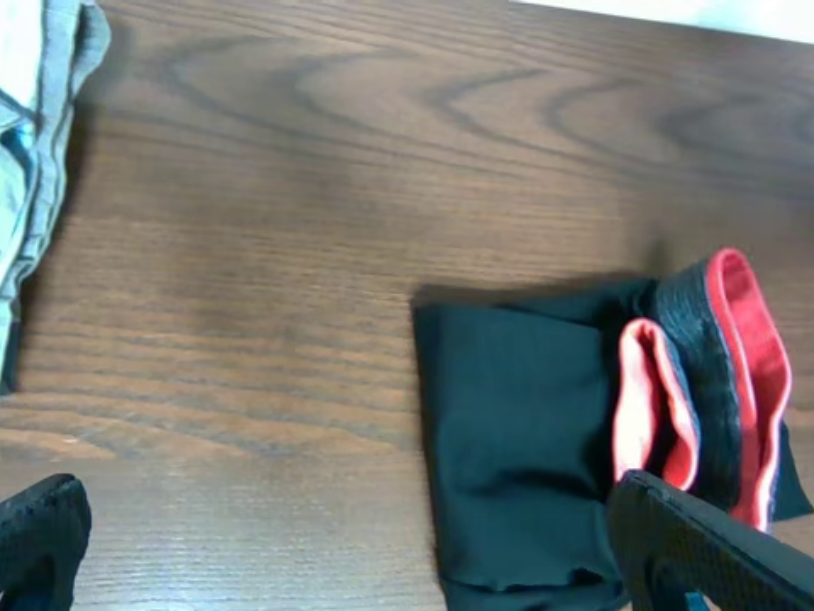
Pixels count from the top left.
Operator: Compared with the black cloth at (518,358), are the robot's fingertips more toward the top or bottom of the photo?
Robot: bottom
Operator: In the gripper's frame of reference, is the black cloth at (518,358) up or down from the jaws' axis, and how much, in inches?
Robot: down: 4.0 inches
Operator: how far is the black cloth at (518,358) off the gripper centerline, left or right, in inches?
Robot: right: 4.0 inches
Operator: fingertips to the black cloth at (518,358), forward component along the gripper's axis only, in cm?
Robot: about 21.4 centimetres
